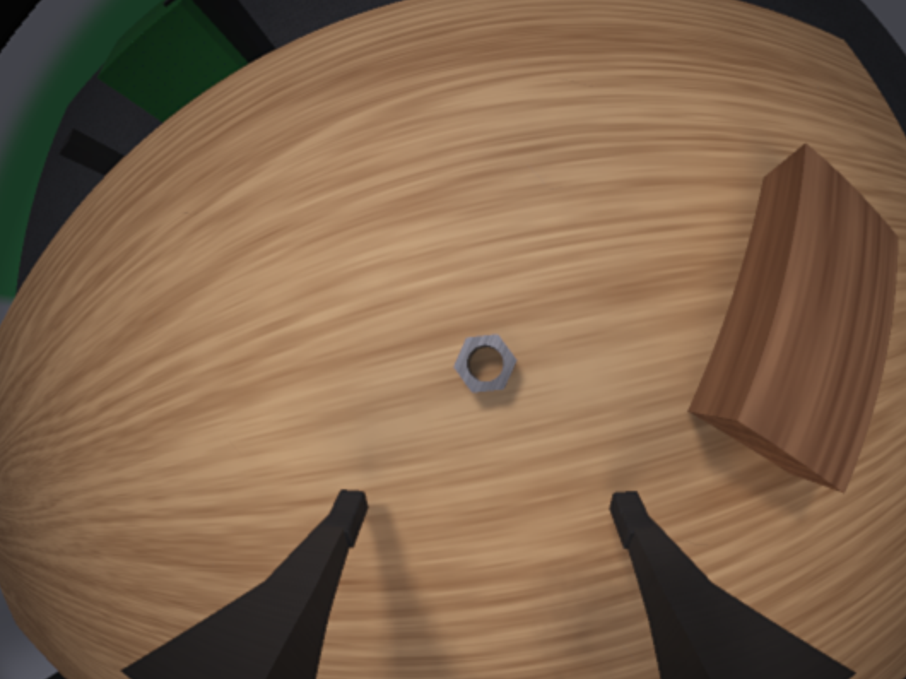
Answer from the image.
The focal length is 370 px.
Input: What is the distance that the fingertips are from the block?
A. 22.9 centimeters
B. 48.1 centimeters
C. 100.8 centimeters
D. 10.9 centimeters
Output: D
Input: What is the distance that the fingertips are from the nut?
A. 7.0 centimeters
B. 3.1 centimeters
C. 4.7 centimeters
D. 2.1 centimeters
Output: C
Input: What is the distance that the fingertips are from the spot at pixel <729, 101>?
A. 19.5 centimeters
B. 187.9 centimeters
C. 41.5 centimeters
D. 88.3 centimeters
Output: A
